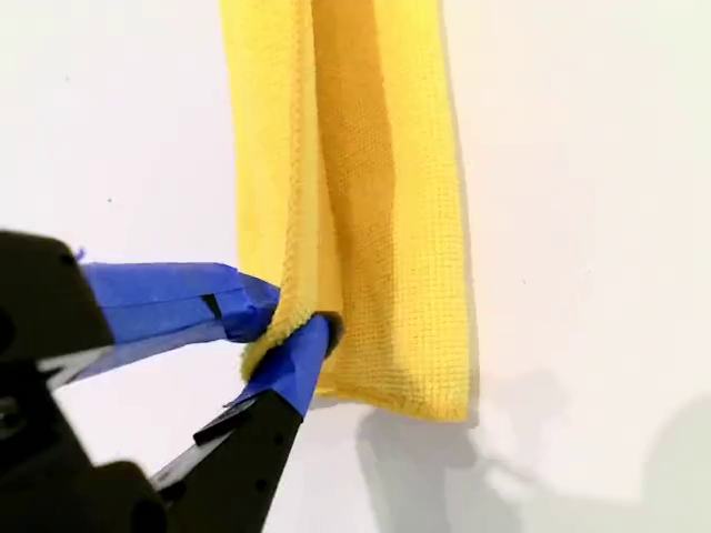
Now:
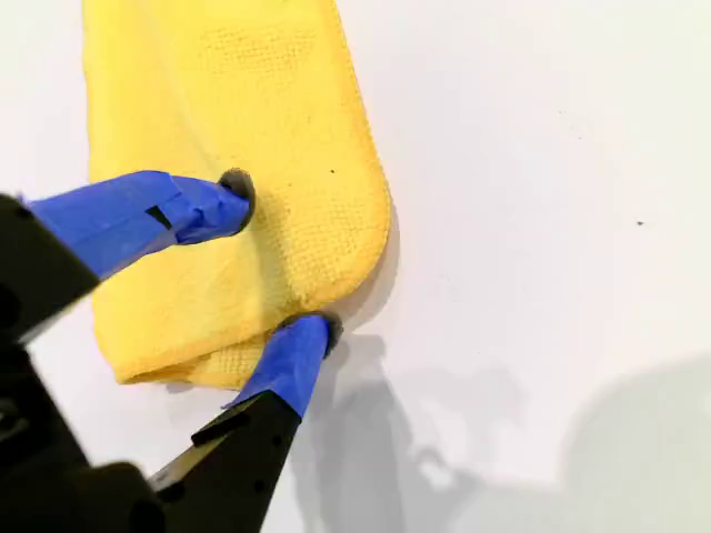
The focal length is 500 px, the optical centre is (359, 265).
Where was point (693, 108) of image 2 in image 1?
out of view
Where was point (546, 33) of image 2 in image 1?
out of view
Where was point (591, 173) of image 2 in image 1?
out of view
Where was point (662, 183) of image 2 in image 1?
out of view
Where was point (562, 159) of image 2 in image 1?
out of view
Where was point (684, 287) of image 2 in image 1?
out of view
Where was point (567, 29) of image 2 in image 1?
out of view
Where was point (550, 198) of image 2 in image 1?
out of view
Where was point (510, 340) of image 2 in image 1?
out of view
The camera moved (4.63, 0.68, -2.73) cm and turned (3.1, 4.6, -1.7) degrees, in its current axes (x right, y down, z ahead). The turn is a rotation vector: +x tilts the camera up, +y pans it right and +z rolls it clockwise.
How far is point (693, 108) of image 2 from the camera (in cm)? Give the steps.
Same point in image 1: out of view, so can't triangulate
Depth ≈ 11.0 cm
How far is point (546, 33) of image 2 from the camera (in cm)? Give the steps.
Same point in image 1: out of view, so can't triangulate
Depth ≈ 12.5 cm
